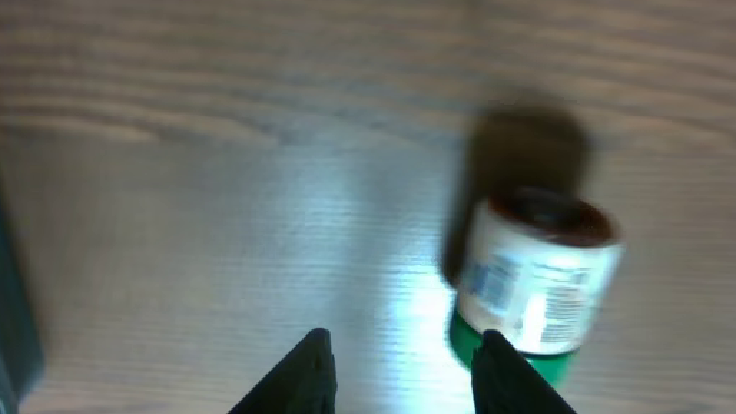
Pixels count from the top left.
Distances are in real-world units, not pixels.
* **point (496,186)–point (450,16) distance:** 9.1 centimeters
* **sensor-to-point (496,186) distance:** 24.8 centimeters
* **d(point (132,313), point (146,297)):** 1.6 centimeters
